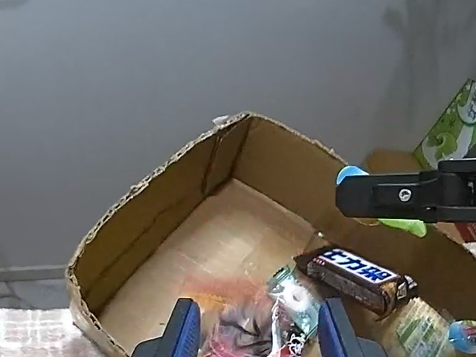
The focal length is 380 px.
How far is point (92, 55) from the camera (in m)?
0.447
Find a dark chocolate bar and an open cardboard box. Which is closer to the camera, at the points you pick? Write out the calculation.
Dark chocolate bar: at (353, 279), depth: about 22.1 cm
Open cardboard box: at (149, 208), depth: about 19.3 cm
Compare the depths: 19.3 < 22.1
Answer: open cardboard box
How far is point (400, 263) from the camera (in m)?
0.257
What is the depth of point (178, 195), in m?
0.221
